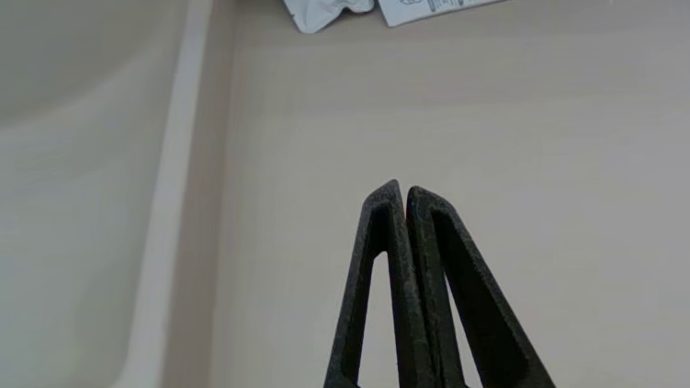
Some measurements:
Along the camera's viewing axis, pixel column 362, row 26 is 44.7 centimeters out.
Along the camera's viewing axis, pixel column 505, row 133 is 37.0 centimeters out.
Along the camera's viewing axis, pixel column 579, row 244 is 31.4 centimeters out.
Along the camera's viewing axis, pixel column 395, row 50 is 42.7 centimeters out.
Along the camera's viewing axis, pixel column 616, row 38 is 43.0 centimeters out.
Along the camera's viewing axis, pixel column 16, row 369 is 32.4 centimeters out.
